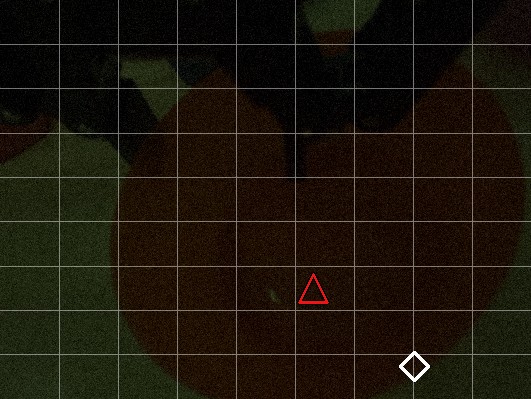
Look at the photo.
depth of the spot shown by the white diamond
119 millimeters
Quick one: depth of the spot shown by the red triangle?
143 millimeters
